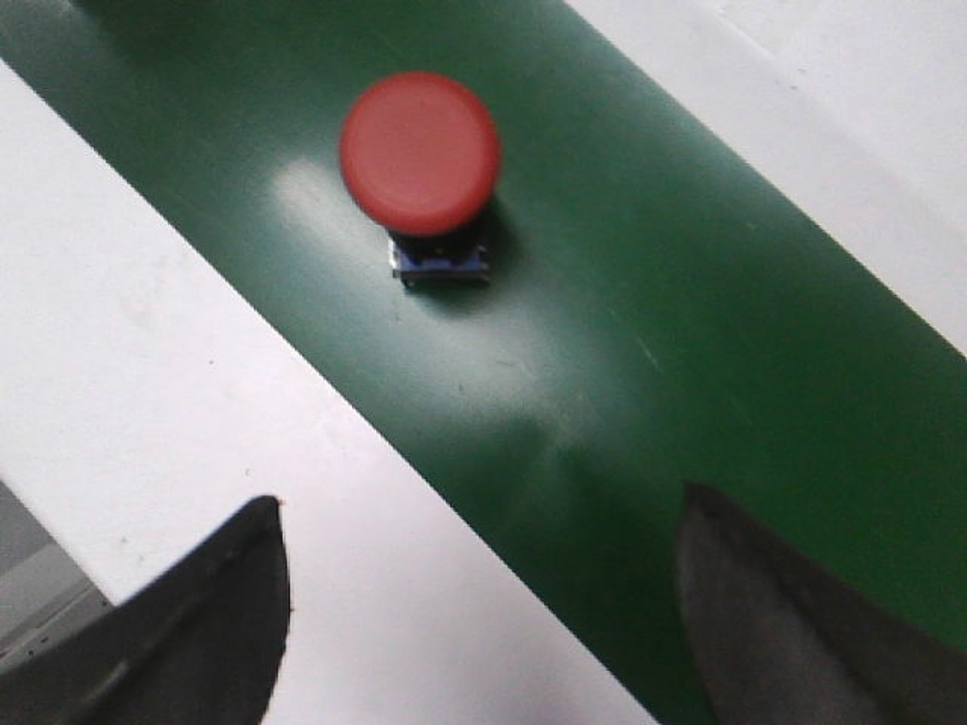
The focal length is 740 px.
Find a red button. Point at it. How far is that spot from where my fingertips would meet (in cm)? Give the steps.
Where the fingertips would meet: at (498, 549), depth ≈ 11.7 cm
Red button: at (417, 144), depth ≈ 17.7 cm
Forward = object depth - fingertip depth = 17.7 - 11.7 = 6.0 cm
Right of the fingertips ≈ -1.8 cm
Down from the fingertips ≈ -8.0 cm
Distance = √(forward² + right² + down²) = √(6.0² + (-1.8)² + (-8.0)²) = 10.2 cm
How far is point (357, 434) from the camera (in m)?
0.307
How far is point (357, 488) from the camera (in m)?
0.304
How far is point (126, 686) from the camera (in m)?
0.067
